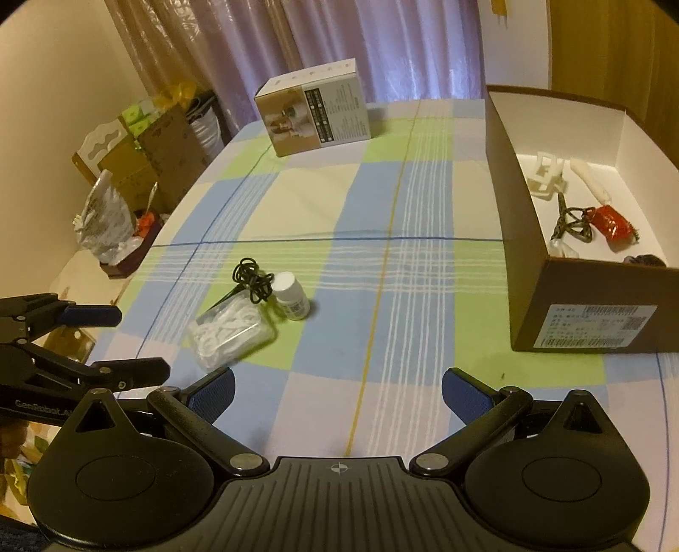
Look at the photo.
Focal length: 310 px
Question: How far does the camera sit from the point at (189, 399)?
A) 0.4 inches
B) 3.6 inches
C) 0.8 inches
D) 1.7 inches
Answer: B)

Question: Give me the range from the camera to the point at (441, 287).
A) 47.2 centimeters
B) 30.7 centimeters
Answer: B)

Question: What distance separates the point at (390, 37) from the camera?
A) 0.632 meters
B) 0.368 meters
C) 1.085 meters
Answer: C)

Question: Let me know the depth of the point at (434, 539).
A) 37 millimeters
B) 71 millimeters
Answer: A)

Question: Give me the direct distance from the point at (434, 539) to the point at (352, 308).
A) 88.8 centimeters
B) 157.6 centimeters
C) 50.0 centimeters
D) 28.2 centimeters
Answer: D)

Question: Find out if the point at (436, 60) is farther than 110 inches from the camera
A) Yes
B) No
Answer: B)

